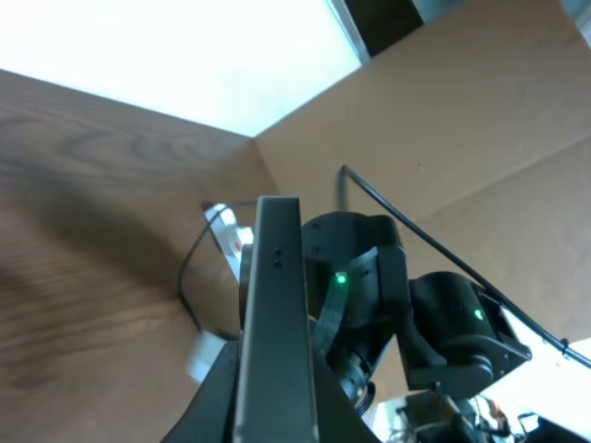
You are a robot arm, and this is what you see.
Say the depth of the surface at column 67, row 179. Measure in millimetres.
476
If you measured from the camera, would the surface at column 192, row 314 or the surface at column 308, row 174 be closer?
surface at column 192, row 314
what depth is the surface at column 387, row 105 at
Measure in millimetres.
1015
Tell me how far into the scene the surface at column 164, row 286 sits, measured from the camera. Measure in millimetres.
541
